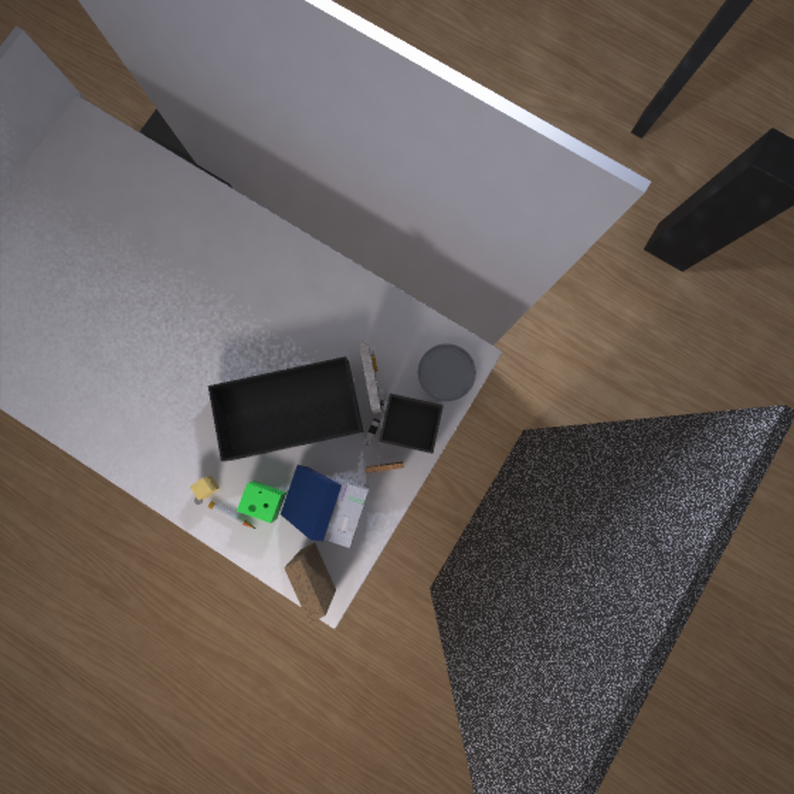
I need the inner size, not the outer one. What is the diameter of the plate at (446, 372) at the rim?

13 cm

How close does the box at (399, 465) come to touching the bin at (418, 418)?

3 cm

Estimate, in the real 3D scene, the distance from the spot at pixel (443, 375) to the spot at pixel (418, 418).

12 cm

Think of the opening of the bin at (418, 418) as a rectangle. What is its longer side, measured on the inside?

11 cm

